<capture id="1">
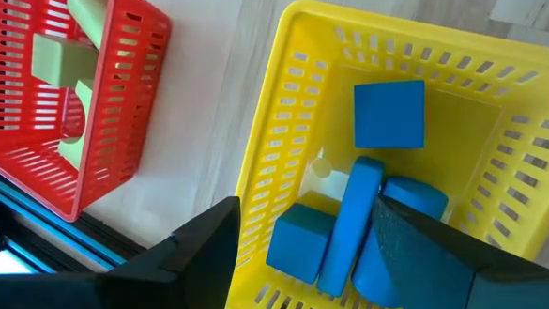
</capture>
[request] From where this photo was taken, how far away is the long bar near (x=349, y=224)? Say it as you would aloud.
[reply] Fifteen centimetres
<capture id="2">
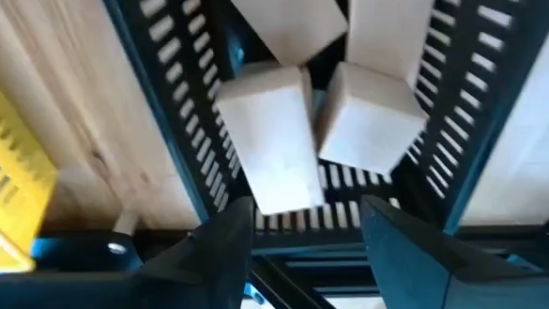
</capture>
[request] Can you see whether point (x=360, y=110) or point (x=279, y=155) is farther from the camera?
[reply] Point (x=279, y=155)
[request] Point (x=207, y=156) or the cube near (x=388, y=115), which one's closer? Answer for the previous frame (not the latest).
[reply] The cube near (x=388, y=115)
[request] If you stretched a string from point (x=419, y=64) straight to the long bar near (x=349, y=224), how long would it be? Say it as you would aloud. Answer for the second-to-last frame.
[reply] Eight centimetres
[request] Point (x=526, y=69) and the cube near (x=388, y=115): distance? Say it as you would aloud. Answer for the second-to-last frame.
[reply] Five centimetres
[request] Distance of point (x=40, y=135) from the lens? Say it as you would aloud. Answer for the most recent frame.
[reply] Seventeen centimetres
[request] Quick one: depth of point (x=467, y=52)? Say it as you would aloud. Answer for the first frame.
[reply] Ten centimetres
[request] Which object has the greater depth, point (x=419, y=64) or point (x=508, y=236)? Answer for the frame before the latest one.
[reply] Point (x=419, y=64)
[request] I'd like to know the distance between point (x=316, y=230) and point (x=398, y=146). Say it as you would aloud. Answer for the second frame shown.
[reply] Six centimetres
